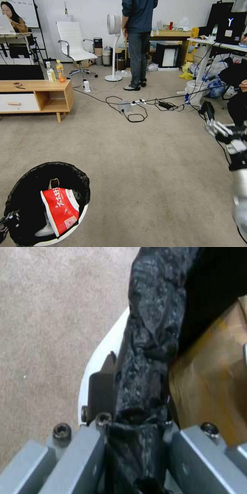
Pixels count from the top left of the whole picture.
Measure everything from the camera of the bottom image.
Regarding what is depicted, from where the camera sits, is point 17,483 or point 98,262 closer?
point 17,483

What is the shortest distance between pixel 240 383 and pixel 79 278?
625 mm

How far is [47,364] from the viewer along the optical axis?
52.1 cm

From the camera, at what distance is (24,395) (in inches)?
18.42

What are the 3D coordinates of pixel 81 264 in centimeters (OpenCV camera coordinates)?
(-14.5, -27.2, 71.2)

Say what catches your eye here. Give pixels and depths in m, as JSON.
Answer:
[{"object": "brown cardboard tray", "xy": [209, 383], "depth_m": 0.160}]

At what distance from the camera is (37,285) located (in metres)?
0.600

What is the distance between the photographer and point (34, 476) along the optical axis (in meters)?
0.071

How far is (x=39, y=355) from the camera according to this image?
0.521 metres

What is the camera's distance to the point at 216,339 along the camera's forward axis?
0.165 m

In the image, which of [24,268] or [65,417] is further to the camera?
[24,268]

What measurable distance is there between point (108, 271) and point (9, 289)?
0.341 metres

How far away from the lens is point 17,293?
0.562m

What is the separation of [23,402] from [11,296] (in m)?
0.238

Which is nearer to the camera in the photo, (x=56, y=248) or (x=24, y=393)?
(x=24, y=393)

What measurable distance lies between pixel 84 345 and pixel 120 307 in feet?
0.626

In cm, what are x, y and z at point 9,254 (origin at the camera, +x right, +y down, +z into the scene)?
(-34.0, -26.0, 59.7)

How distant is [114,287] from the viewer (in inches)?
29.07
